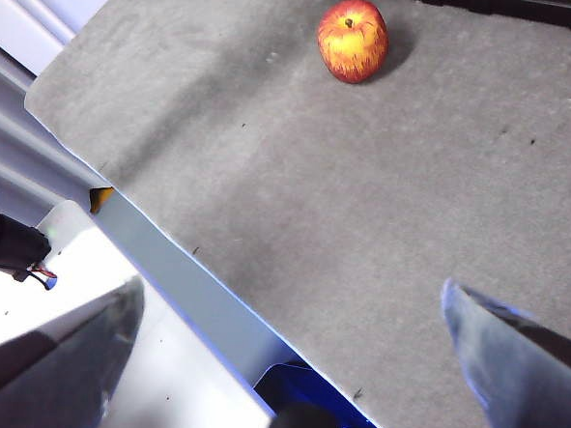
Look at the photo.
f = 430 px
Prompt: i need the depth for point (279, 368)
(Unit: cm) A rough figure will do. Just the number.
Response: 98

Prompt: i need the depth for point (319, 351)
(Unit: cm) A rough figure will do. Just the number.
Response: 35

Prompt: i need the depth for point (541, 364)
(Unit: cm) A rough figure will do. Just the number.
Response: 9

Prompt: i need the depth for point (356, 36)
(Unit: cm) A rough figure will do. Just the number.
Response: 41

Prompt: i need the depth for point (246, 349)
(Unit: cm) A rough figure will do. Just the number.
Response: 116

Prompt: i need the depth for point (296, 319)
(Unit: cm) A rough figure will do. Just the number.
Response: 37

